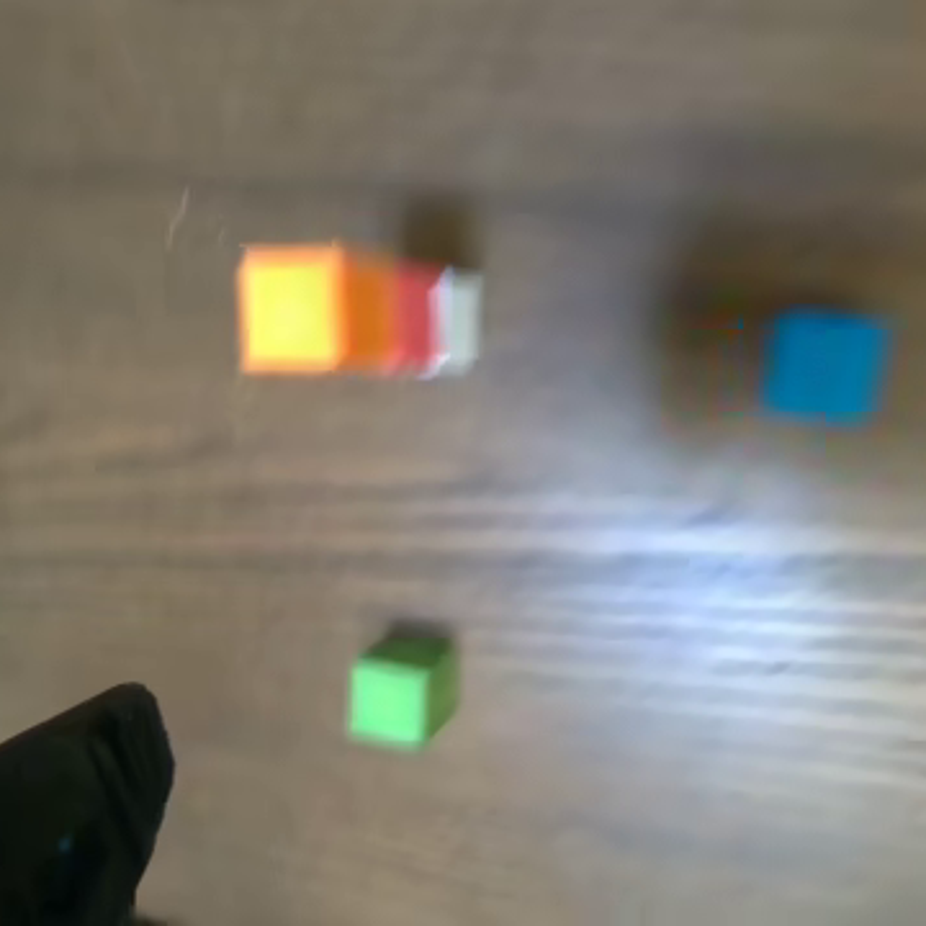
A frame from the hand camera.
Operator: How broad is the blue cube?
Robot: The blue cube measures 2.9 cm across.
